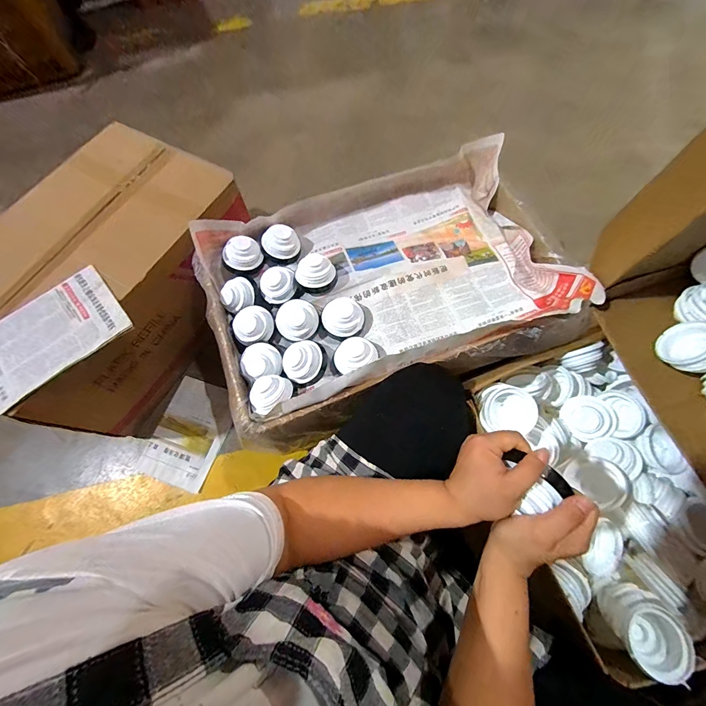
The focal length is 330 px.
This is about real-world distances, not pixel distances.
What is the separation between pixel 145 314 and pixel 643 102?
1995 millimetres

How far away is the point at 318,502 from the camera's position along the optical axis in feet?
1.133

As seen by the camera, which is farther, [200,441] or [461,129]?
[461,129]

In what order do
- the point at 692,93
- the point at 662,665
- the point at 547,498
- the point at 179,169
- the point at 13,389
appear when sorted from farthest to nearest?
the point at 692,93, the point at 179,169, the point at 13,389, the point at 662,665, the point at 547,498

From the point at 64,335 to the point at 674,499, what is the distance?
1.087 metres

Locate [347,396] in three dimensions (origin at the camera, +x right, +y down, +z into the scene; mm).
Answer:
(-9, 76, 572)

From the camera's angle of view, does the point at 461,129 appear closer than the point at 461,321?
No

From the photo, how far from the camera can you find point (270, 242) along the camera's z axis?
0.693 metres

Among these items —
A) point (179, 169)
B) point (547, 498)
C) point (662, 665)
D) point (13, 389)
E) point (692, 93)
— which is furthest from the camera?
point (692, 93)

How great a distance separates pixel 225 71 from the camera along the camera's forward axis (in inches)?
53.05

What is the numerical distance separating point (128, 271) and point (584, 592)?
1139 mm

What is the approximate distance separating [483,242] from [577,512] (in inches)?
23.04

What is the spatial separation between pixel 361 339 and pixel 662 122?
5.436ft

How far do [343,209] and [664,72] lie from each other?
60.63 inches

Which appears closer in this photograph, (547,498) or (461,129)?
(547,498)

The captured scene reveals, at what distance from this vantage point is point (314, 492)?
0.349m

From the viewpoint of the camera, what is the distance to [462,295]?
682 millimetres

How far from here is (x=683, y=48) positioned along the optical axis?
1206 millimetres

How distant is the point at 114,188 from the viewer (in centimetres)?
73.1

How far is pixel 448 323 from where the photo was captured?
2.138ft

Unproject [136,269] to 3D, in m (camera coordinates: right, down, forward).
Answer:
(-0.569, -0.220, 0.857)

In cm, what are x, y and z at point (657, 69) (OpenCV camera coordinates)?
(119.4, -111.0, 128.1)

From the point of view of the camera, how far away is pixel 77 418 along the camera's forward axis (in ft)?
2.310
